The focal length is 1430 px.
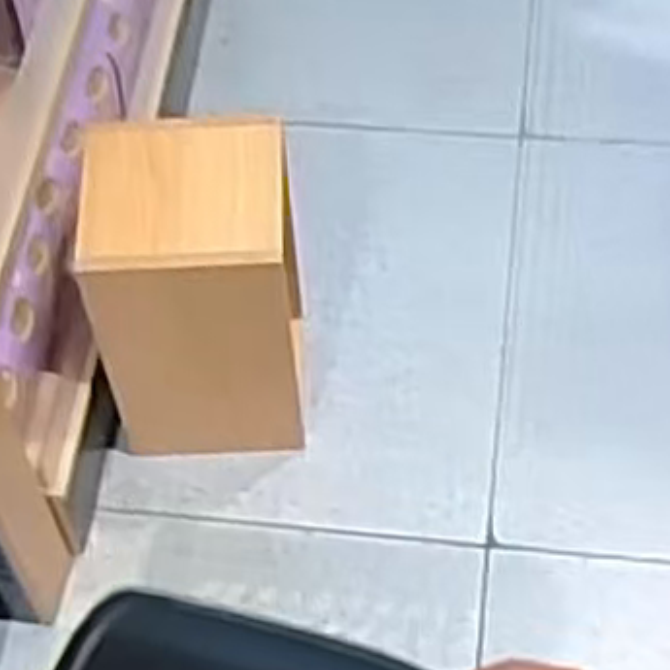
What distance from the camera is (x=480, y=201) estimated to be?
179.3 centimetres

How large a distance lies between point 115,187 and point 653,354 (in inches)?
26.26

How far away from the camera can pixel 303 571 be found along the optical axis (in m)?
1.521

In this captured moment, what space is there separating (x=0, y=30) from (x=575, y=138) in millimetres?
800

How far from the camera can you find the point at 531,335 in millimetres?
1683

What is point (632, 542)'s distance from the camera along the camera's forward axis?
157.9 cm

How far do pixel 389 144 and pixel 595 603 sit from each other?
65.2 centimetres

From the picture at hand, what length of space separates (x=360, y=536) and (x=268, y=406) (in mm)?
174

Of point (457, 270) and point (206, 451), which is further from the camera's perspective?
point (457, 270)

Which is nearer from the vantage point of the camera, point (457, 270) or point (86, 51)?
point (86, 51)

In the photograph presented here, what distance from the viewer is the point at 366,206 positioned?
1761 mm

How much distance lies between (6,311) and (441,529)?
1.756 ft

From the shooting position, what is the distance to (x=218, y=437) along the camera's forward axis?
1.581 meters

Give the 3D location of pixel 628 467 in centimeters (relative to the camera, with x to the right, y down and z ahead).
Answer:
(33.5, 15.2, 163.8)

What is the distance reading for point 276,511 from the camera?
1569 mm

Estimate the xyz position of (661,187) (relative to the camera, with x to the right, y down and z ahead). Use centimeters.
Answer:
(39.0, -17.5, 174.1)

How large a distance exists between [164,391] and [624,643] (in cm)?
55.1

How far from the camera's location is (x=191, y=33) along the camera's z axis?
1.886 metres

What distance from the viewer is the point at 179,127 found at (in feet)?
4.583

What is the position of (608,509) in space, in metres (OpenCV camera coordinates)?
(0.306, 0.196, 1.600)
